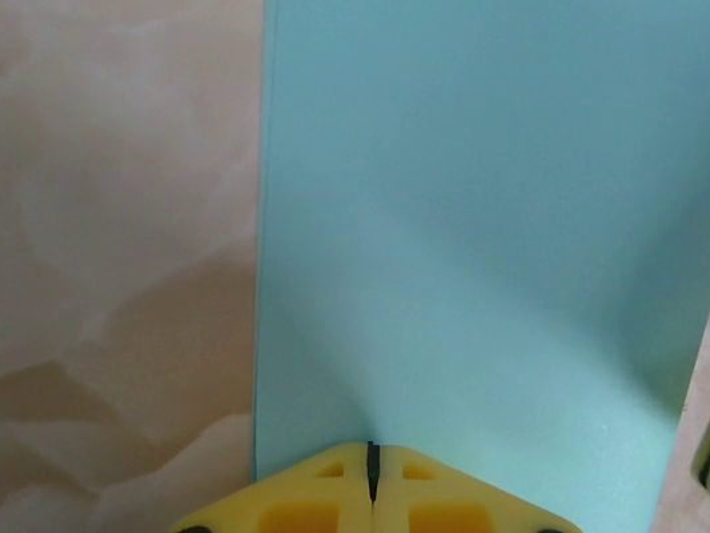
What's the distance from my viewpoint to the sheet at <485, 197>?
9.7 centimeters
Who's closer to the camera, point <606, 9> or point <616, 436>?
point <606, 9>
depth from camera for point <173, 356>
7.2 centimeters
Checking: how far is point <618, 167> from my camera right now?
11.9 centimeters
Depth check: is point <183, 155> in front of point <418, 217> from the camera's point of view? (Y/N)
Y
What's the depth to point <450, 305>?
9.8 centimeters
